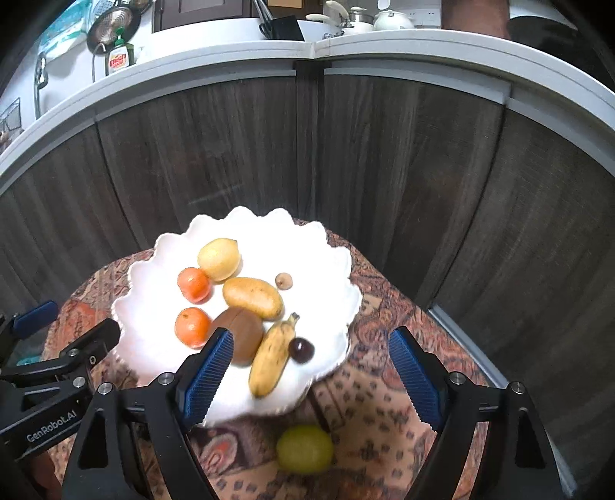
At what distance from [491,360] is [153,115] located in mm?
685

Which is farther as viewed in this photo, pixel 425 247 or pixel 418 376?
pixel 425 247

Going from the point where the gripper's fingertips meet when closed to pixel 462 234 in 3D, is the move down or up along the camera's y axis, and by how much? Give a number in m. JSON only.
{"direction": "up", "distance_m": 0.075}

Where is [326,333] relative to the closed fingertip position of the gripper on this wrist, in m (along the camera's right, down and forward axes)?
(0.015, 0.034, 0.105)

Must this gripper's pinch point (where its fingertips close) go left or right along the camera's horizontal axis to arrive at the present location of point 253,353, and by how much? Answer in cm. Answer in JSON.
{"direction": "left", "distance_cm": 5.7}

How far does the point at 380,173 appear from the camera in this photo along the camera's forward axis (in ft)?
1.157

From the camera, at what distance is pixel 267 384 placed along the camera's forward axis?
0.620 feet

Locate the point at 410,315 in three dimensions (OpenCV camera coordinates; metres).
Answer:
(0.123, 0.064, 0.272)

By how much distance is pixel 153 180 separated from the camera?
0.363 m

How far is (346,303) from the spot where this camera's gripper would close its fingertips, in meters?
0.109

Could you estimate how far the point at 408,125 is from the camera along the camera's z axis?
263 millimetres

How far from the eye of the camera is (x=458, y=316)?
30.8 cm

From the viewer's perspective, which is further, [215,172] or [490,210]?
[215,172]

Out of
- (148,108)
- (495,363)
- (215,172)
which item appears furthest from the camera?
(215,172)

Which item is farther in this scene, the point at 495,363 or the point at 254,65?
the point at 254,65

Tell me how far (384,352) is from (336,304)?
0.077 m

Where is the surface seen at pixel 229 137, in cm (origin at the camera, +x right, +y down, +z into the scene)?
(-15.9, -24.6, 39.4)

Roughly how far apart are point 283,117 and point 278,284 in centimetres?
35.1

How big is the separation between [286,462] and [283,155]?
0.524 m

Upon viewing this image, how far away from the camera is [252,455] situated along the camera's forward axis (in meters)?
0.164

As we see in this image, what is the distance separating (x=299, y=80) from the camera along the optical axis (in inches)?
14.85

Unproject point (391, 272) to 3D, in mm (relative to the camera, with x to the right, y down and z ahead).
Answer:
(147, 15, 416)

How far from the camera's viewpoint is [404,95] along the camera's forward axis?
0.791ft

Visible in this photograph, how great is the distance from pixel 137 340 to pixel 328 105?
1.621 ft

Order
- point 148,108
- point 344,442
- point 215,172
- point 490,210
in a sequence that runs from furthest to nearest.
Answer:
point 215,172 > point 148,108 > point 490,210 > point 344,442

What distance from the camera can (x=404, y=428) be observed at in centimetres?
17.8

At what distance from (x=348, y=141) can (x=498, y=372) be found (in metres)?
0.464
